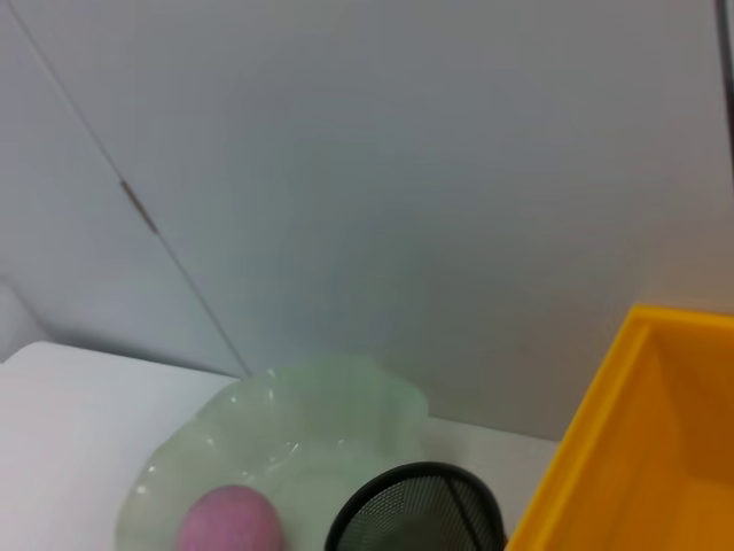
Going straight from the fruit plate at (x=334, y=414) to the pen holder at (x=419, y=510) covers 16.6 centimeters.
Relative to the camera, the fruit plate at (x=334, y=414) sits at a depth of 50.3 centimeters.
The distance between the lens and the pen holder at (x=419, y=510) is 34.6 centimeters.
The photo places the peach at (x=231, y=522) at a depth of 41.5 centimeters.
